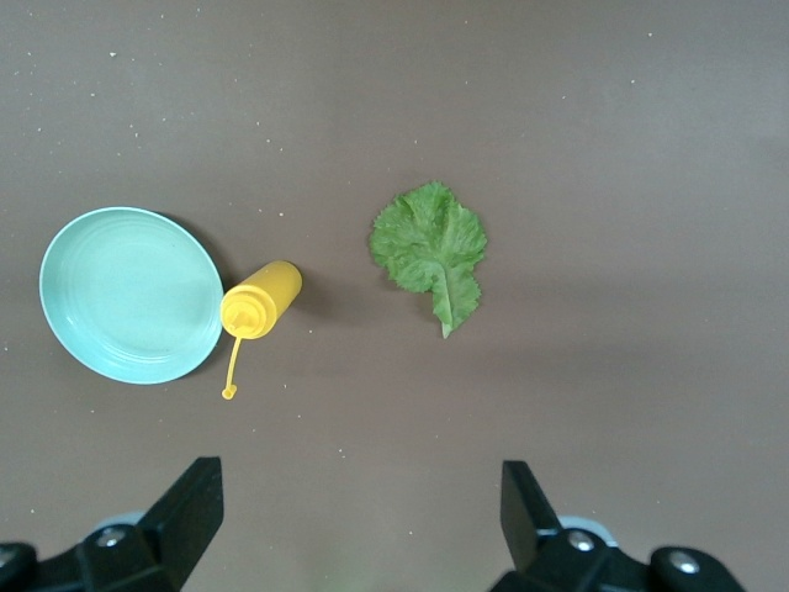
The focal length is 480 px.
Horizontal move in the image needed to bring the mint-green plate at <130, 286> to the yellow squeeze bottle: right.
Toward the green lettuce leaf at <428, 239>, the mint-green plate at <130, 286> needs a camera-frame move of 33.3 centimetres right, 5.1 centimetres up and 1.0 centimetres back.
